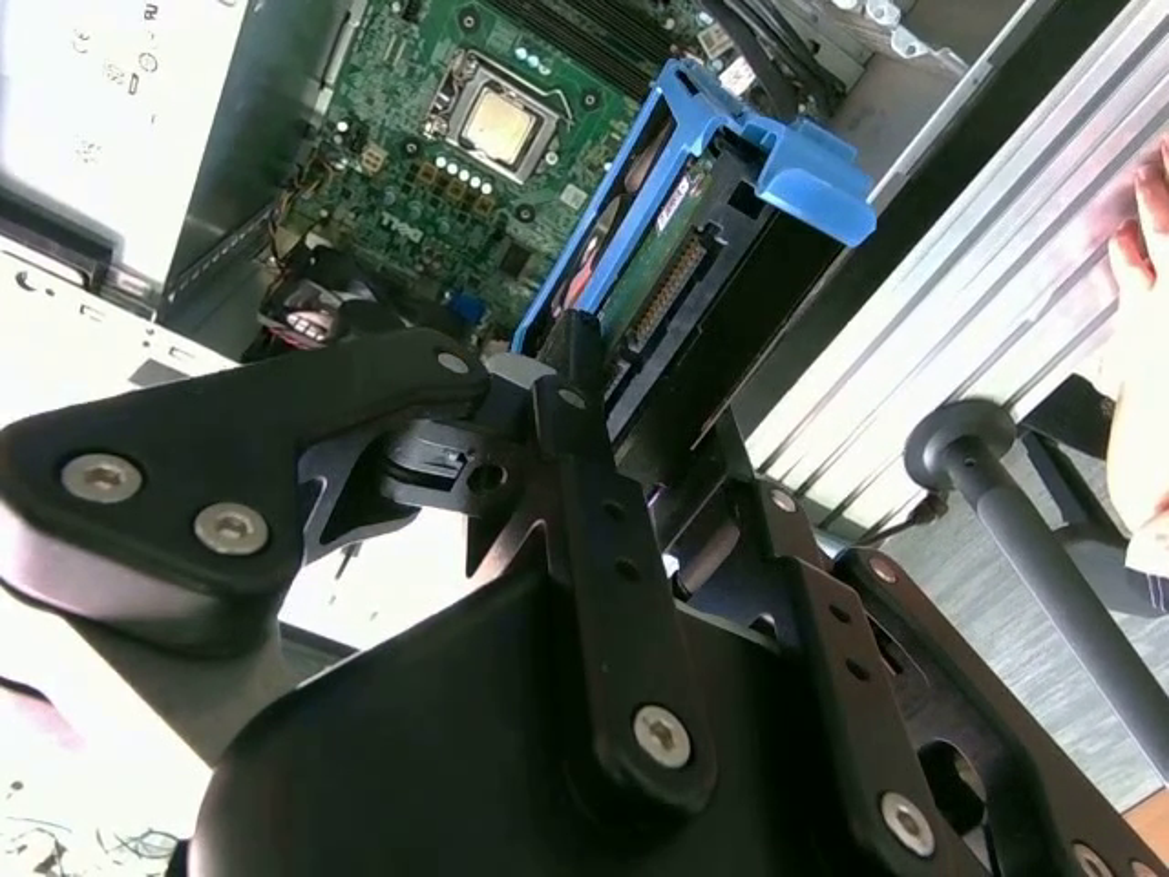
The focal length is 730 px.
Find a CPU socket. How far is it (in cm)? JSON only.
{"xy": [488, 110], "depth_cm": 39.7}
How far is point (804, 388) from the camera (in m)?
0.52
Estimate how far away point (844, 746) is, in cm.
7.4
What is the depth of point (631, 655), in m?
0.07
